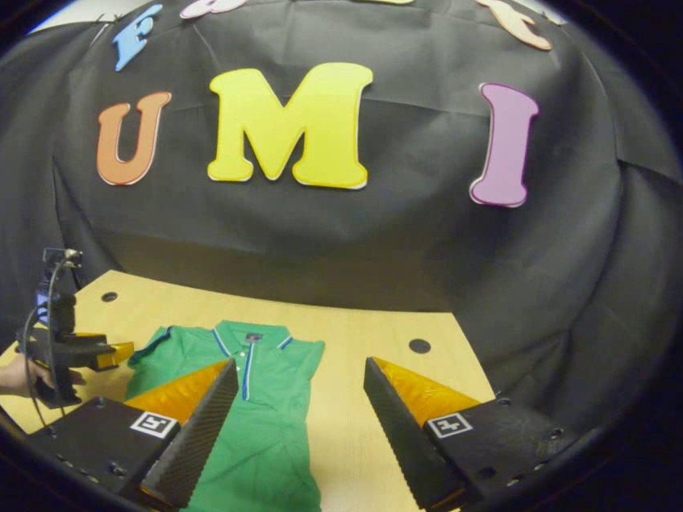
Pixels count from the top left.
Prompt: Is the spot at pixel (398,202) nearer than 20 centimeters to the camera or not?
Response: No.

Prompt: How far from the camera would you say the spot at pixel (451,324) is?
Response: The distance from the camera to the spot at pixel (451,324) is 63.7 centimeters.

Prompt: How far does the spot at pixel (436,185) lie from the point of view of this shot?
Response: In camera coordinates, the spot at pixel (436,185) has a depth of 47.8 centimeters.

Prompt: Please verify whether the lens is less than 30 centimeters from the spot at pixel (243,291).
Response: No.

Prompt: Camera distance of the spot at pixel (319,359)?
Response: The distance from the camera to the spot at pixel (319,359) is 49.2 centimeters.

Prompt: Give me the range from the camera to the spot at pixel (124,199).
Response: In this image, the depth of the spot at pixel (124,199) is roughly 49.4 centimeters.

